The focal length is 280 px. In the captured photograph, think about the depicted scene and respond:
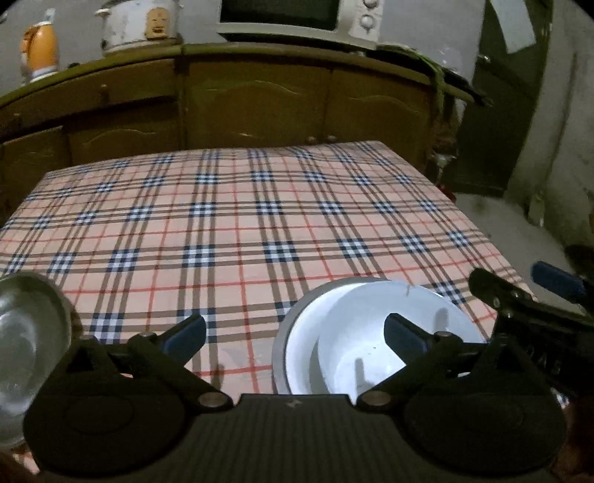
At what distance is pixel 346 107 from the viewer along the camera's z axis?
0.689 metres

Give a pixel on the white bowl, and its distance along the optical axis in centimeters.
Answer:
(375, 334), 21.1 centimeters

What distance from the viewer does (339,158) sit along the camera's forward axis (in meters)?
0.600

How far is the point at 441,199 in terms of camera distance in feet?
1.661

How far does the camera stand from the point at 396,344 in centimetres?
12.2

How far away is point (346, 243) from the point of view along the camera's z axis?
14.68 inches

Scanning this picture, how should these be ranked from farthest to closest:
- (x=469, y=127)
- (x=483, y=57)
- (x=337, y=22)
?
(x=469, y=127)
(x=483, y=57)
(x=337, y=22)

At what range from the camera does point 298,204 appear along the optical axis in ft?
1.418

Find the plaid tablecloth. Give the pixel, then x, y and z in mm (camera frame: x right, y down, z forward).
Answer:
(238,230), at (-78, -28, 366)

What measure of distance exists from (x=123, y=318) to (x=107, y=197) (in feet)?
0.887

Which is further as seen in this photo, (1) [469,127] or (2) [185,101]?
(1) [469,127]

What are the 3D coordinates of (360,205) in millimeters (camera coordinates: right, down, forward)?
(108, -79, 457)

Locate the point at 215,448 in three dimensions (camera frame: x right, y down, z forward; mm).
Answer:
(-16, 39, 43)

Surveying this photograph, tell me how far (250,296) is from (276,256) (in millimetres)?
71

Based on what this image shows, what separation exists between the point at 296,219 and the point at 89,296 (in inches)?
11.79

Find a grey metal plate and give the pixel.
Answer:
[286, 334]

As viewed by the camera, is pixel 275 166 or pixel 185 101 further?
pixel 185 101

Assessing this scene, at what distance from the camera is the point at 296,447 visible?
0.045 meters

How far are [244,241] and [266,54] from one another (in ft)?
1.719

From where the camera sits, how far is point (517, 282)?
336 millimetres
